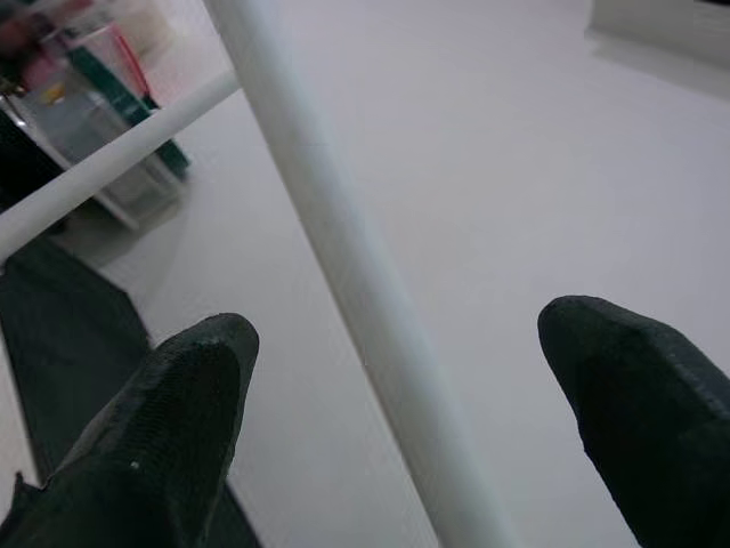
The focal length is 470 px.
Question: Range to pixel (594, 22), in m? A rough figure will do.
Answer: 0.86 m

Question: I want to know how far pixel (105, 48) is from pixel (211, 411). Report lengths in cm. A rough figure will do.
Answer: 118 cm

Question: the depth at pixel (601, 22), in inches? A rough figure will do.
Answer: 34 in

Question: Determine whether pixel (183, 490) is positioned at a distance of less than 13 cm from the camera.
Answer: yes

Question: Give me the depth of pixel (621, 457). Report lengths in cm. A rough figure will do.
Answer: 7 cm

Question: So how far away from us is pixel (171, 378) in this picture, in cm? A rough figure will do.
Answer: 7 cm

